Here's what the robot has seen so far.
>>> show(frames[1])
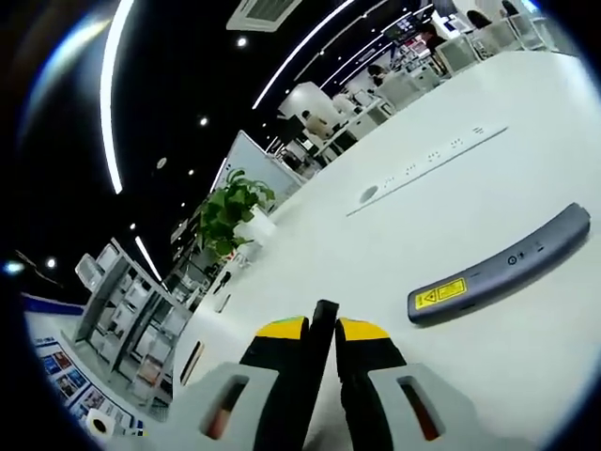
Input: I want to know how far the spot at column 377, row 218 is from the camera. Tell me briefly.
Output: Estimated at 9.9 in.
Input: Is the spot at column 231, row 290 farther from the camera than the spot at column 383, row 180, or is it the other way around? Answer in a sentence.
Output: The spot at column 231, row 290 is farther.
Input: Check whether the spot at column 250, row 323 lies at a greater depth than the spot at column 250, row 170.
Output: No
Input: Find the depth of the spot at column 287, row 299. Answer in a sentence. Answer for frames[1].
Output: The depth is 11.1 in.
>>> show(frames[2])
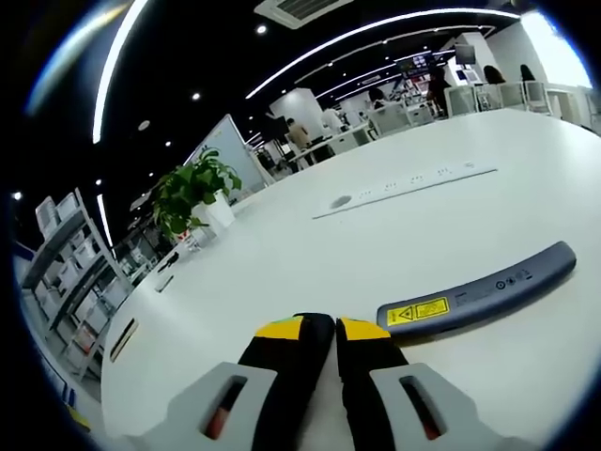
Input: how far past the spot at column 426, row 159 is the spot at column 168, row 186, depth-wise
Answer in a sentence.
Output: It's 7.1 in deeper.
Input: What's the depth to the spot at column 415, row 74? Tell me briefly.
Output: About 77.1 in.
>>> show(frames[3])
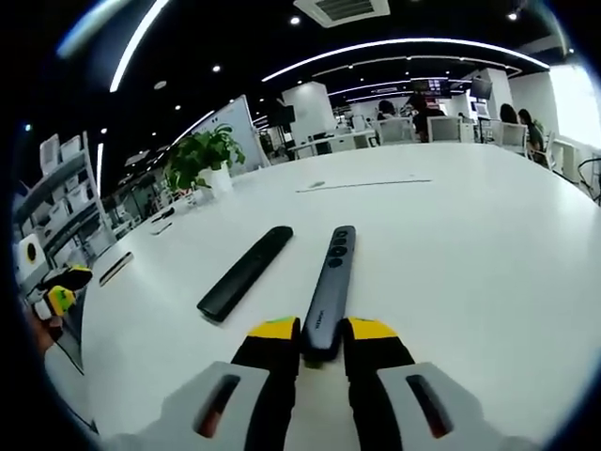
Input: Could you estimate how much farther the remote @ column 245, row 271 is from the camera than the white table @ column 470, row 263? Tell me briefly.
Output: 2.2 in farther.
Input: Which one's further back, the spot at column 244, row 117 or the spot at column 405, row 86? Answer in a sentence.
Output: The spot at column 405, row 86 is the more distant one.
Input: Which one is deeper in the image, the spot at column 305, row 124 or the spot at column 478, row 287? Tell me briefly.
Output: The spot at column 305, row 124, by depth.
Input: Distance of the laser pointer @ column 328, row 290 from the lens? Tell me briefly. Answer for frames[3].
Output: Maybe 5.5 in.
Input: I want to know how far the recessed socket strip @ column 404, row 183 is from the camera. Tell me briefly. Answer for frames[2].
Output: Estimated at 10.5 in.
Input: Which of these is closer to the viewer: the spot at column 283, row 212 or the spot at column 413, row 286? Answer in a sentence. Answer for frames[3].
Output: That's the spot at column 413, row 286.
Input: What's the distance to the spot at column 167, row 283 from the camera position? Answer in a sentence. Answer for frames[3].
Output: The camera is 8.7 in from the spot at column 167, row 283.
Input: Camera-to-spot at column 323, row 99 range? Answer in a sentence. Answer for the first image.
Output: The depth is 192.1 in.
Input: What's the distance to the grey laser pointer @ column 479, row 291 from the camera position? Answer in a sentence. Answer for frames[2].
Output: The grey laser pointer @ column 479, row 291 sits about 3.0 in away.
